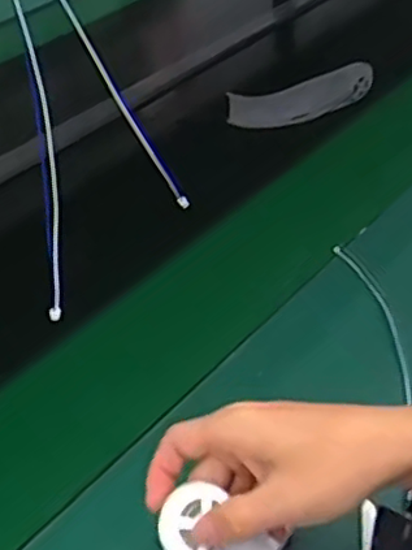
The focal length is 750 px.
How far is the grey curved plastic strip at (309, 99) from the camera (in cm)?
100.3
